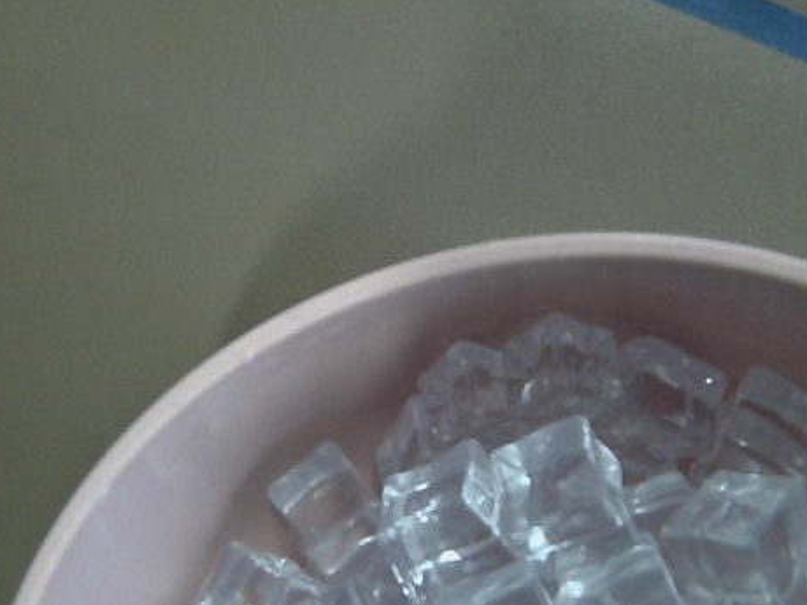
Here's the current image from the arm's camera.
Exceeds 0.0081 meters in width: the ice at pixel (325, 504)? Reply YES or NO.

YES

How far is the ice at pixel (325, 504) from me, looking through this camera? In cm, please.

Roughly 18.6 centimeters

